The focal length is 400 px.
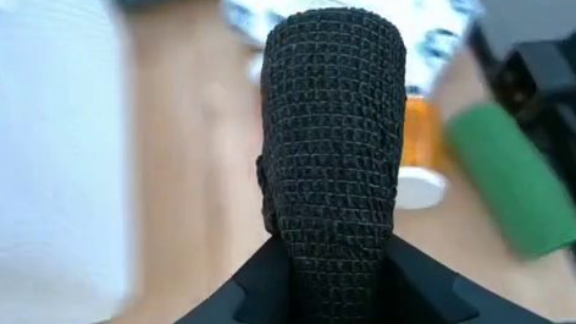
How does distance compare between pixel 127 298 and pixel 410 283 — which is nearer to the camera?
pixel 410 283

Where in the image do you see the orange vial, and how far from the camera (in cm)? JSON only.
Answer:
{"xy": [421, 147], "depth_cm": 28.1}

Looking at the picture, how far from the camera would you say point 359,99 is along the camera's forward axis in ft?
0.297

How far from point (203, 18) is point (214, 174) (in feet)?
0.622

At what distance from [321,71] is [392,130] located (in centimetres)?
2.2

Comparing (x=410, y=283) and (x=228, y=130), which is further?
(x=228, y=130)

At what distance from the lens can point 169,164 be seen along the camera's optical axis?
1.091 ft

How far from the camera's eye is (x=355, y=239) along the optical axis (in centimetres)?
8.5

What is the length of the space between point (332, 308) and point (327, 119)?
41 millimetres

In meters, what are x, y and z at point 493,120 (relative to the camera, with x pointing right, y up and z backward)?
(0.147, 0.030, -0.281)

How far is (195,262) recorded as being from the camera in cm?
28.8

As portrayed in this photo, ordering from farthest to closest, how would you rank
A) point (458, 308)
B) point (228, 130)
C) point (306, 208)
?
1. point (228, 130)
2. point (306, 208)
3. point (458, 308)

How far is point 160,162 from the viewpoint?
335 millimetres

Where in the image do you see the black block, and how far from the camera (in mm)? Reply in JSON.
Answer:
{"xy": [332, 130], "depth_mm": 89}

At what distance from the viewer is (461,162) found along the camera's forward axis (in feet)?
0.995

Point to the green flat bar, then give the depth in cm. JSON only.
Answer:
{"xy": [513, 179], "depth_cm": 26.3}

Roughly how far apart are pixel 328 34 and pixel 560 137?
25.7 centimetres

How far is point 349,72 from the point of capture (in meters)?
0.091

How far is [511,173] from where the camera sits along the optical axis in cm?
26.4

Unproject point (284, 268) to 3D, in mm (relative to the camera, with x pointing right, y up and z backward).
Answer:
(-1, -22, -80)

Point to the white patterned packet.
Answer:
(348,1)
